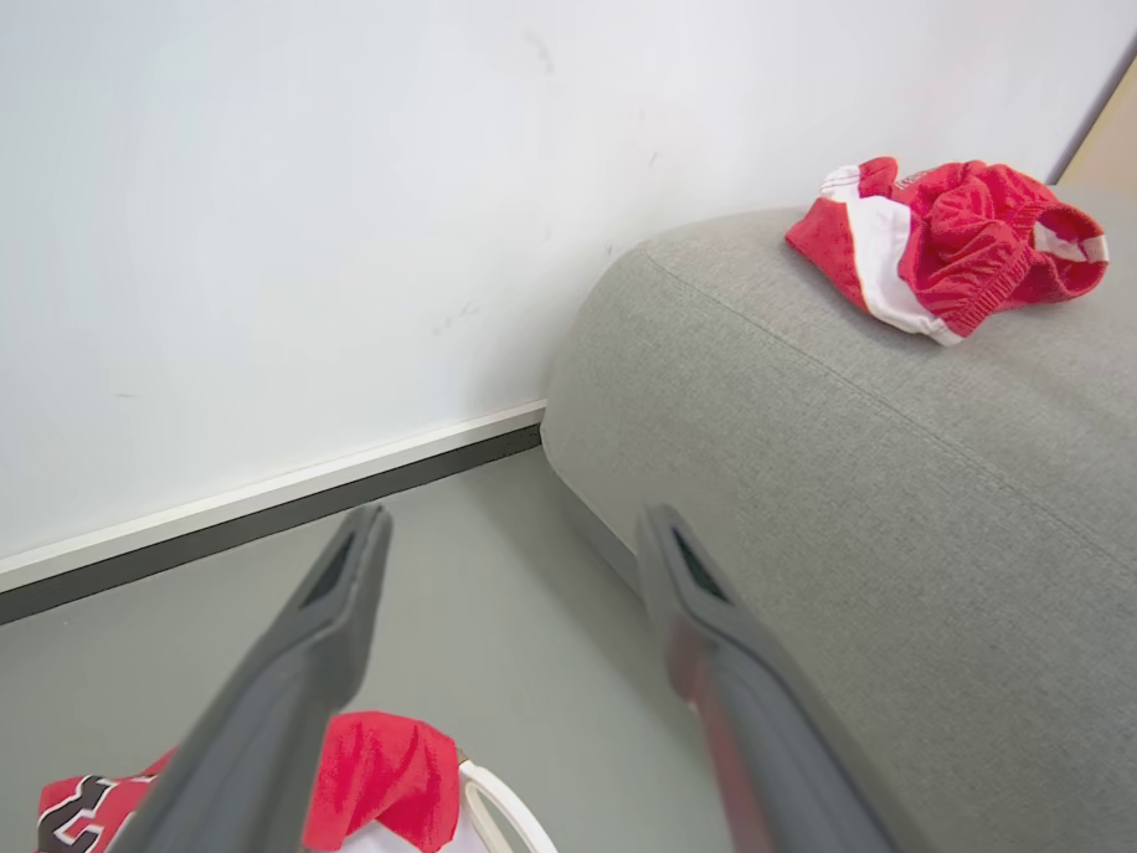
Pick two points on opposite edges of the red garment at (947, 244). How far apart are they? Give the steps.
Actual size ≈ 19.3 cm
Endpoints: (825, 183), (1060, 301)
Size in pixels = √((1060 - 825)² + (301 - 183)²) = 263 px
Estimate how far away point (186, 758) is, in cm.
6.1
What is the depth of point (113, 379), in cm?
44.8
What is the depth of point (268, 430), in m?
0.56
